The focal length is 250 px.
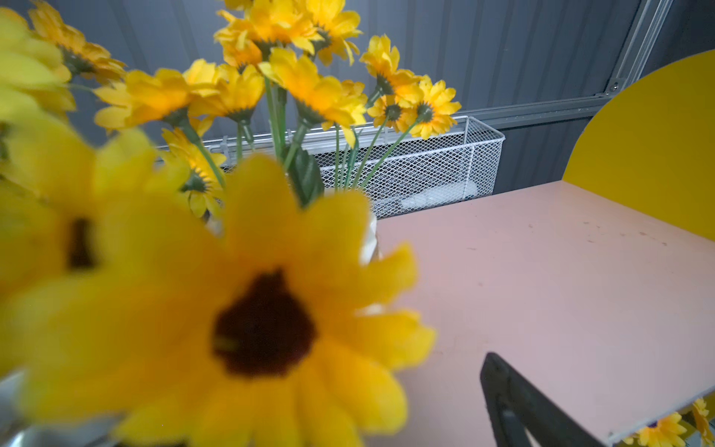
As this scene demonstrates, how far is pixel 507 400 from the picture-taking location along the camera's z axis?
78 millimetres

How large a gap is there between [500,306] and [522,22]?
46.0 centimetres

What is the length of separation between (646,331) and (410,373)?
0.473ft

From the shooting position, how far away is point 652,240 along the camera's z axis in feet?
0.703

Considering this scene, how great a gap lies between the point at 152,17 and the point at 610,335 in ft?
1.546

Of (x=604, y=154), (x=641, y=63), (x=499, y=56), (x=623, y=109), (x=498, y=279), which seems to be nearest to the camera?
(x=498, y=279)

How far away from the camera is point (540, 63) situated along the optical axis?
448 millimetres

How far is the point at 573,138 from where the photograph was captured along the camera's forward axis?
549 millimetres

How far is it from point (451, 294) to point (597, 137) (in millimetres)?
259

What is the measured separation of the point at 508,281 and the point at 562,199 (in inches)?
6.52

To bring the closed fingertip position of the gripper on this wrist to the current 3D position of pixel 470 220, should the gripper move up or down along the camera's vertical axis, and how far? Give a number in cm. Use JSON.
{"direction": "up", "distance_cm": 5.3}

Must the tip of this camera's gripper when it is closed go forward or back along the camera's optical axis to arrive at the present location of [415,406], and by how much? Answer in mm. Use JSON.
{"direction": "forward", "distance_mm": 27}

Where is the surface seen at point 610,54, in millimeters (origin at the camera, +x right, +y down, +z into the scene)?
(490, -307, 484)

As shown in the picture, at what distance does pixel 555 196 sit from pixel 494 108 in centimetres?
23.8

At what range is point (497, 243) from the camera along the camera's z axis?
0.730 feet

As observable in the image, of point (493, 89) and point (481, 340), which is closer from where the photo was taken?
point (481, 340)

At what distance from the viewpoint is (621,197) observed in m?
0.264

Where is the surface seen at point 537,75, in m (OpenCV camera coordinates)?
(0.328, -0.254, 0.456)

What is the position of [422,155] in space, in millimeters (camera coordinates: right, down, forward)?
(88, -85, 336)

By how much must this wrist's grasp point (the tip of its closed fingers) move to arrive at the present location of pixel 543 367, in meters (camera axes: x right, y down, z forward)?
(0.100, 0.022, 0.039)

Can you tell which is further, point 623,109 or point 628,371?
point 623,109

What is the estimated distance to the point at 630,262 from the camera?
195mm

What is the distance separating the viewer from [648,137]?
23.5cm

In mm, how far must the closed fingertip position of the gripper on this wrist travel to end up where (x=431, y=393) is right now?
57

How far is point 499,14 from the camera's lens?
1.268 ft

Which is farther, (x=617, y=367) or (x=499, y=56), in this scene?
(x=499, y=56)

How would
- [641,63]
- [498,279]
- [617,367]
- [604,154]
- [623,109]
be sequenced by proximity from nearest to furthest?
[617,367], [498,279], [623,109], [604,154], [641,63]
